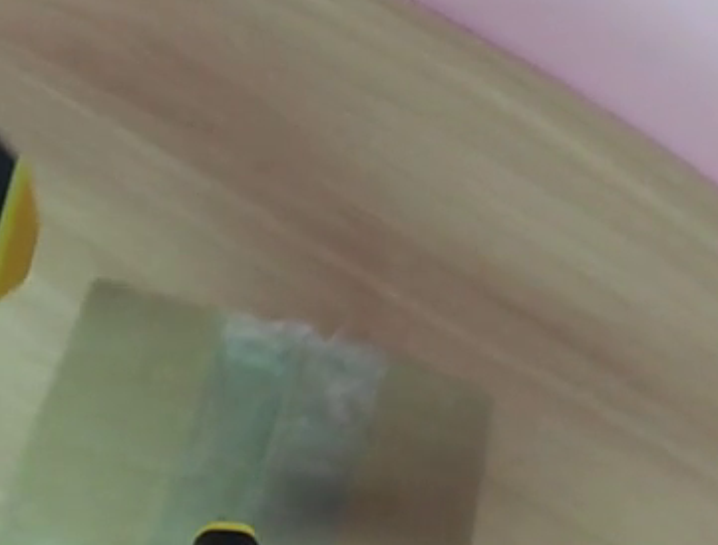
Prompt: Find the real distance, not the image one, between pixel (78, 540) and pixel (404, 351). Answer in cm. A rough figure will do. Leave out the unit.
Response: 25

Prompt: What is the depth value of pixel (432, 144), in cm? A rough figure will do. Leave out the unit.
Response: 50

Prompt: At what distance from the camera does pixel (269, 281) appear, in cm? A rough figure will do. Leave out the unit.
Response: 44

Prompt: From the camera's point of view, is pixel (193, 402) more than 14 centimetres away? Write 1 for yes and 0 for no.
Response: 1

